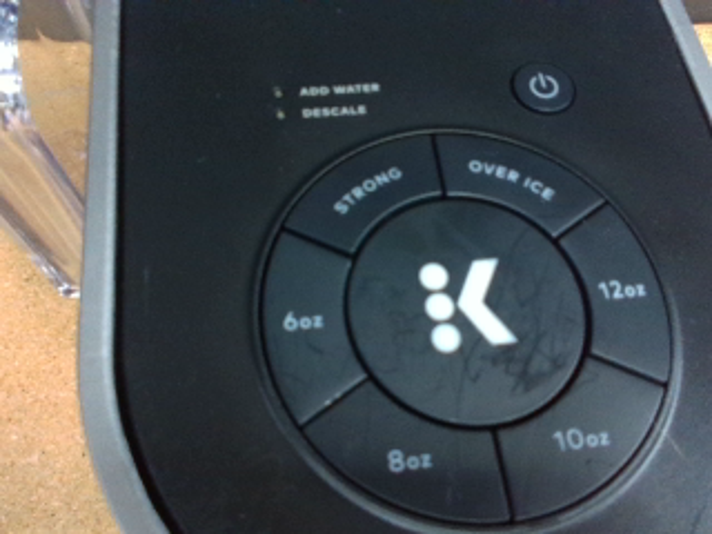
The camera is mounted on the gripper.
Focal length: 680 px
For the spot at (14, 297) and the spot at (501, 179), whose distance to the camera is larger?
spot at (14, 297)
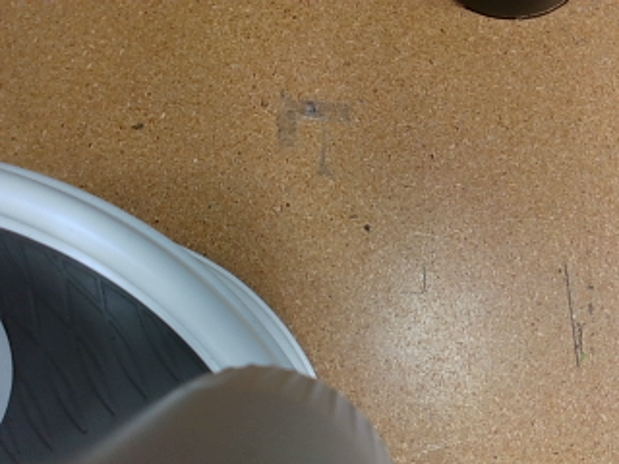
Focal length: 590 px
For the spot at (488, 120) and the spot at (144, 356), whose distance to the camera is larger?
spot at (488, 120)
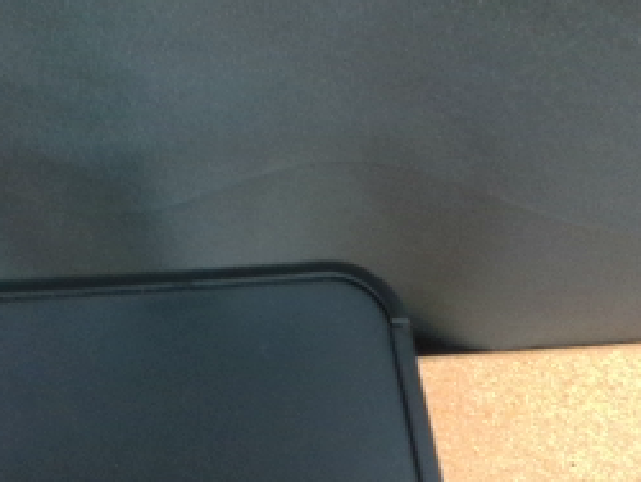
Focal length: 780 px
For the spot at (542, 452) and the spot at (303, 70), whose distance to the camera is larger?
spot at (542, 452)
